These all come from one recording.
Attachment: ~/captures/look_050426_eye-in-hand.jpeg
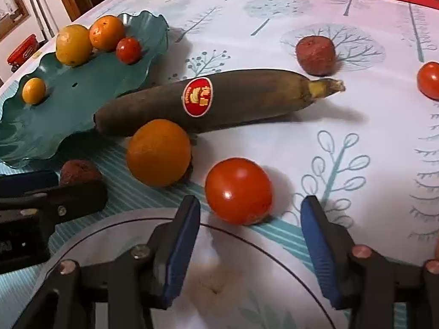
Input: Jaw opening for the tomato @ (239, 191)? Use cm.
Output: Approximately 3.3 centimetres.
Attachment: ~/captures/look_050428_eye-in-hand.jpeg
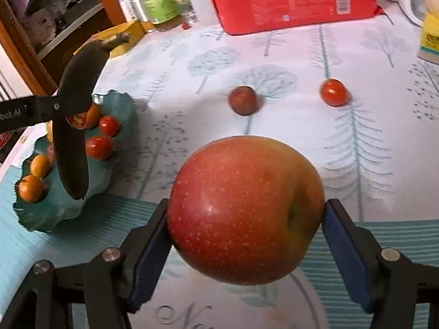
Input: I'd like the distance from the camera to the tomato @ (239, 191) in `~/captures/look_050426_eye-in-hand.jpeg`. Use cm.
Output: Approximately 11.6 centimetres.
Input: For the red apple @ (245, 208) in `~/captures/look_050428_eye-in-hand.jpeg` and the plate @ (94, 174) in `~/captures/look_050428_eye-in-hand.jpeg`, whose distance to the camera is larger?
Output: The plate.
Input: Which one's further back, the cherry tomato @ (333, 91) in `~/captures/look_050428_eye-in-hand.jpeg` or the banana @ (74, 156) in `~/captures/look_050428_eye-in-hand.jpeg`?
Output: The cherry tomato.
